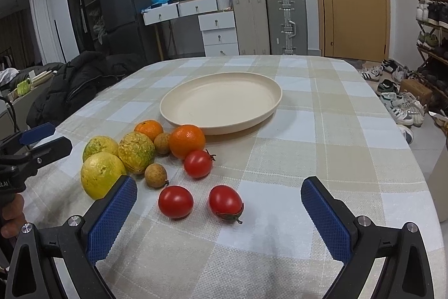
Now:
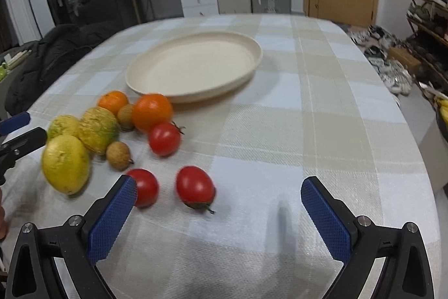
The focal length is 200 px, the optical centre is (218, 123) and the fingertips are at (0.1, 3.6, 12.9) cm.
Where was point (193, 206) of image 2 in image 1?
[224, 217]
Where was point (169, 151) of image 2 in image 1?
[203, 175]
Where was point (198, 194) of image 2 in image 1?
[228, 208]
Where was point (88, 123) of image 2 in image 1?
[129, 144]
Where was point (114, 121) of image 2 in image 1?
[152, 145]
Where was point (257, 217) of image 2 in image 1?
[277, 229]
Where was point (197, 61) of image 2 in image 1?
[224, 99]
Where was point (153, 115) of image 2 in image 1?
[189, 143]
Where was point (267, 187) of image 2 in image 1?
[287, 205]
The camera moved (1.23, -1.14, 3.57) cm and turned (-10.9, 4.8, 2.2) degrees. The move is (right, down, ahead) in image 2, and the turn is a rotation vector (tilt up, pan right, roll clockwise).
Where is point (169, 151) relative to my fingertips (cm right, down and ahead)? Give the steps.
Match in image 1: (203, 175)
Lens distortion: small
Without the rotation = (203, 175) rotated by (10.9, -4.8, -2.2) degrees = (188, 137)
Shift in x = 188 − 169 = 19 px
Pixels from centre = 188 − 218 = -30 px
Depth = (focal length × move right − pixels from centre × move ahead) / shift = (200 × 1.23 − (-30) × 3.57) / 19 = (246 − (-107.1)) / 19 = 353.1 / 19 = 18.6 cm
Right of the camera ≈ -4.7 cm
Down from the camera ≈ 2.7 cm
Offset = (right, down, depth) − fingertips = (-4.7, 2.7, 18.6) − (0.1, 3.6, 12.9) = (-4.8, -0.9, 5.7) cm
Would closing now pinch that exact spot? no
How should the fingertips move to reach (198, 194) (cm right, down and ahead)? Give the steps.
Match in image 1: (228, 208)
Lens distortion: too large to triangulate
Estimated depth ≈ 13.8 cm
Right of the camera ≈ -1.5 cm
Down from the camera ≈ 5.1 cm
Offset = (right, down, depth) − fingertips = (-1.5, 5.1, 13.8) − (0.1, 3.6, 12.9) = (-1.6, 1.5, 0.9) cm
Would closing now pinch that exact spot? maybe
